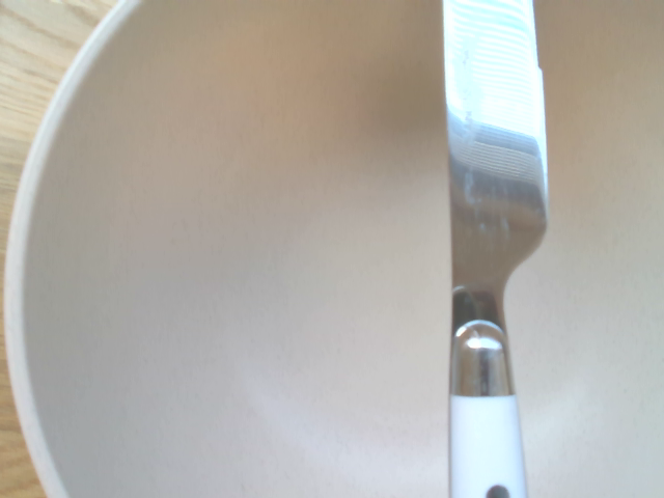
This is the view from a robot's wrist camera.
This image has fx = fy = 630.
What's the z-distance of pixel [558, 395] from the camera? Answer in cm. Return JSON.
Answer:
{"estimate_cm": 20.3}
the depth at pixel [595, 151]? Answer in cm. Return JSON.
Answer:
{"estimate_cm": 19.9}
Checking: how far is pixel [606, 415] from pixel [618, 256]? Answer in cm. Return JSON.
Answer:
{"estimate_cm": 5.1}
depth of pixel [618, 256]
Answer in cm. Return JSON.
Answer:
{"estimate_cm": 20.6}
